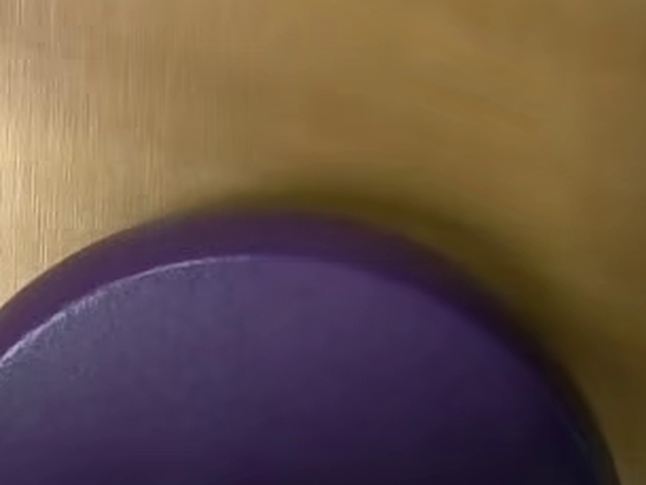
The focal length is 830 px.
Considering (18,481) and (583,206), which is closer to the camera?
(18,481)

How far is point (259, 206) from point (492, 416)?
0.035 meters

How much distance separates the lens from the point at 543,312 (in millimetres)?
97

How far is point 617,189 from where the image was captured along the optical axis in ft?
0.312

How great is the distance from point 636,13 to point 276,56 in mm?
39

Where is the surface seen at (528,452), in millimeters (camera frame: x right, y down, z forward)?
(19, 19, 77)

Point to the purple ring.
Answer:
[257, 422]

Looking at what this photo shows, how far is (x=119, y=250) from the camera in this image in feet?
0.254

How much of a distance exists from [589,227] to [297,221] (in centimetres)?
3.6

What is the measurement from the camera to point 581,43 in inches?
3.62

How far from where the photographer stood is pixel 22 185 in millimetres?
91

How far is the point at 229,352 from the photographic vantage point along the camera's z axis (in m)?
0.073

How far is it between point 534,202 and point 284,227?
32mm

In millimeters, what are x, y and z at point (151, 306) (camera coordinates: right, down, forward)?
(-15, 6, 72)

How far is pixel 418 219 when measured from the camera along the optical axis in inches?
3.72

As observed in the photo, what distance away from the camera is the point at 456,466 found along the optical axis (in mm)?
76

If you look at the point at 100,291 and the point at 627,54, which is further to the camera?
the point at 627,54
